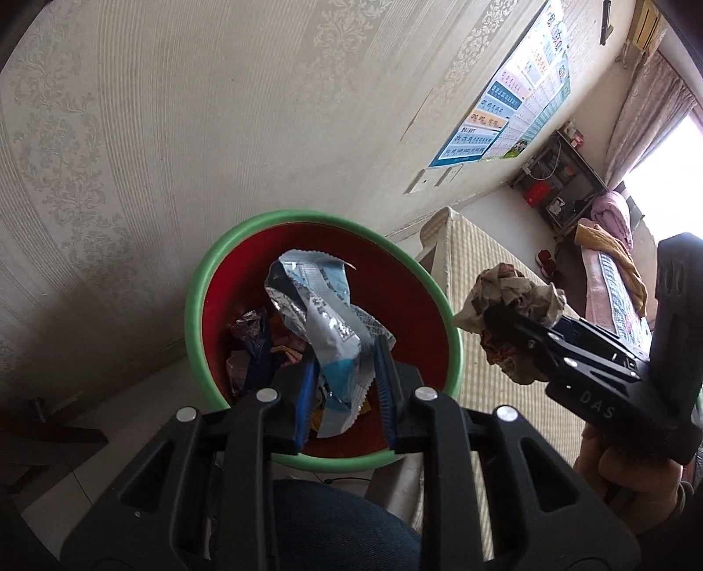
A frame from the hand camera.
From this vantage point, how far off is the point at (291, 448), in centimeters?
6.3
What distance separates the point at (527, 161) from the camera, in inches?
71.5
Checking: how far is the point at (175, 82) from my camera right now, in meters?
0.136
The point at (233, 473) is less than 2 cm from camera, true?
no
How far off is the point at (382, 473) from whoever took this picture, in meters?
0.208
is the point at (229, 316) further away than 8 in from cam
yes
